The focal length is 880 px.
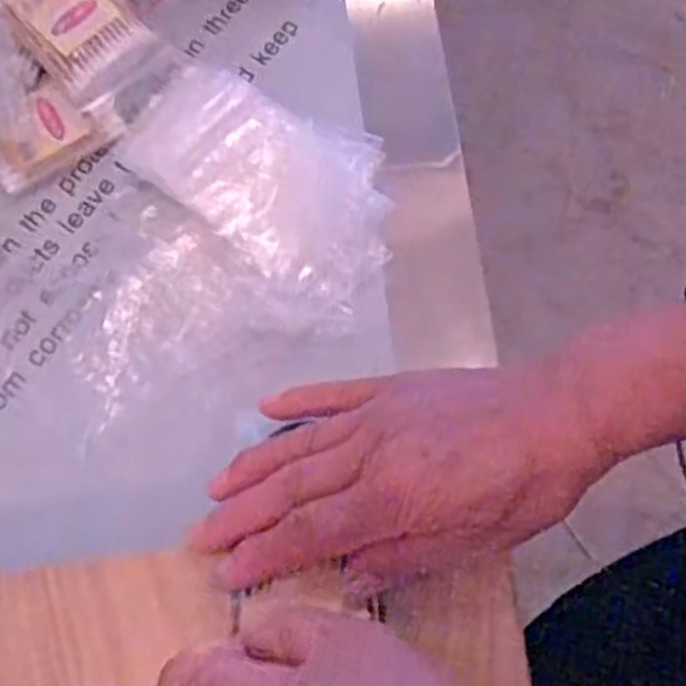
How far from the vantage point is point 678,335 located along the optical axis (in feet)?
1.058

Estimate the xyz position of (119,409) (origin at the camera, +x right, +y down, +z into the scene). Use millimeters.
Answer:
(-110, 32, 449)

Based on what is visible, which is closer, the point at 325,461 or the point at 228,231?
the point at 325,461

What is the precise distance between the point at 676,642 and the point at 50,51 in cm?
41.1

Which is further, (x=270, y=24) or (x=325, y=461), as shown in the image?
(x=270, y=24)

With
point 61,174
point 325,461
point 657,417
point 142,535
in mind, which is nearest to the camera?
point 657,417

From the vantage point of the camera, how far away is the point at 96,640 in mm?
370

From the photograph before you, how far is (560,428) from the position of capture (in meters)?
0.323

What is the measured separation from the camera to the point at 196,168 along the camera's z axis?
456mm

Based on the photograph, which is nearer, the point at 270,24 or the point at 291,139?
the point at 291,139

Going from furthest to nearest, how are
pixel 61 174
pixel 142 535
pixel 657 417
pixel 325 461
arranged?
1. pixel 61 174
2. pixel 142 535
3. pixel 325 461
4. pixel 657 417

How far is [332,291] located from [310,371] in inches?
1.61

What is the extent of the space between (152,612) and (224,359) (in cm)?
12.5

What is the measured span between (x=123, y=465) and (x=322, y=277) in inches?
5.20

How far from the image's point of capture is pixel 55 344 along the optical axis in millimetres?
464

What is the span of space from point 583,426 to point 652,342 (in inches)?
1.67

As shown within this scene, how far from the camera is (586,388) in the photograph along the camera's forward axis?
12.85 inches

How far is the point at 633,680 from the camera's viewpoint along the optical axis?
1.160 ft

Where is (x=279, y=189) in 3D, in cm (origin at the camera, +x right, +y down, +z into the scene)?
(-3.3, -7.9, 44.8)

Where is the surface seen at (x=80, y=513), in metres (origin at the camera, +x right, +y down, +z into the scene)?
(-0.124, 0.080, 0.436)

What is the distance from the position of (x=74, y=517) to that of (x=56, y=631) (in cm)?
7.2

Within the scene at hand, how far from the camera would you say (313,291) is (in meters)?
0.440

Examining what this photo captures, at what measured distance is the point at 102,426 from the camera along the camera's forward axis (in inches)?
17.65
